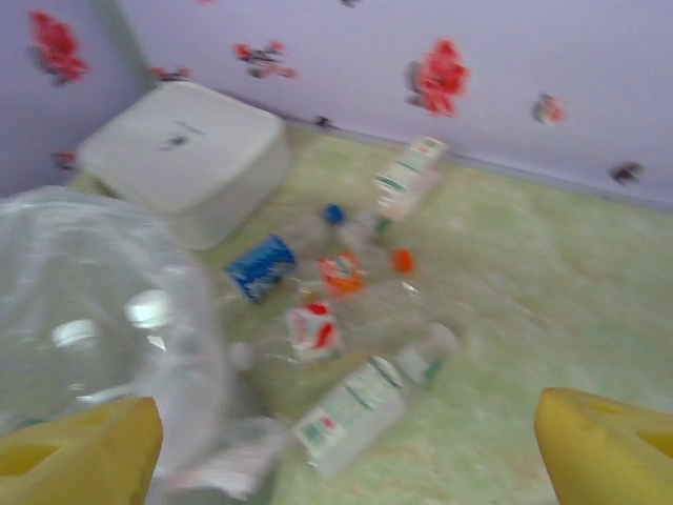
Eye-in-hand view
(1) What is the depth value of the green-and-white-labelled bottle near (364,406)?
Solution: 38.9 cm.
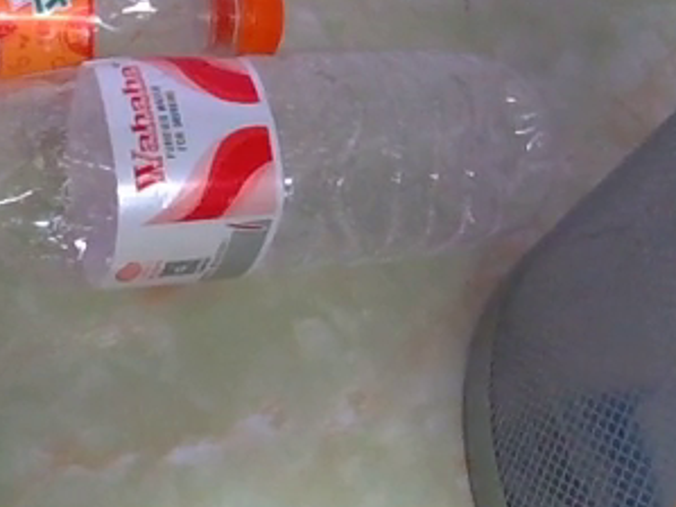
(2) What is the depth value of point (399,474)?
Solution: 29.0 cm.
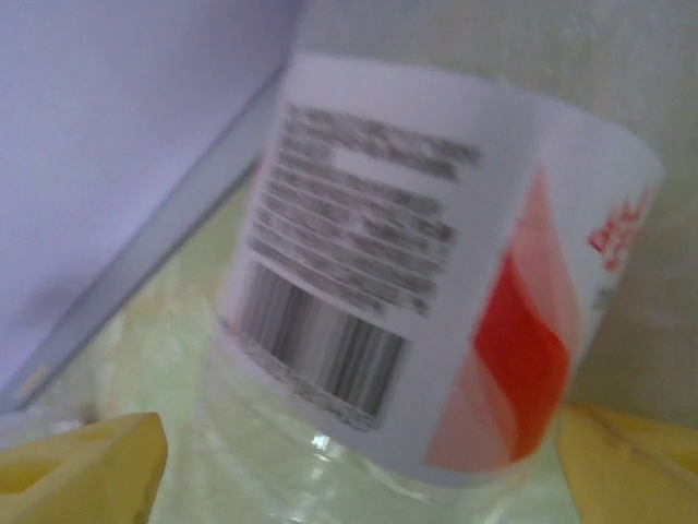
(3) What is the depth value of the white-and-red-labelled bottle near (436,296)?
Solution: 4.8 cm.
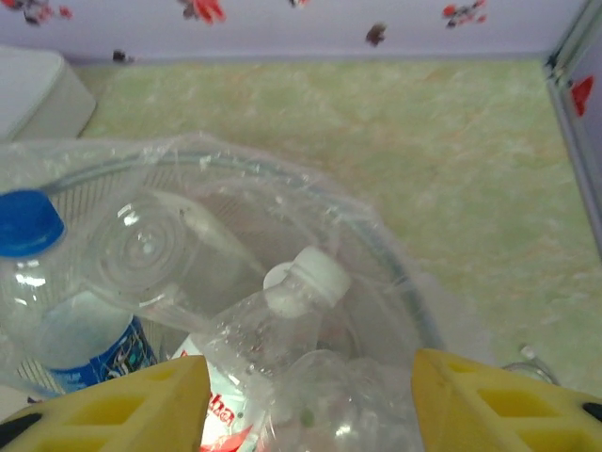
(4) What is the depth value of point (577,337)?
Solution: 39.5 cm.
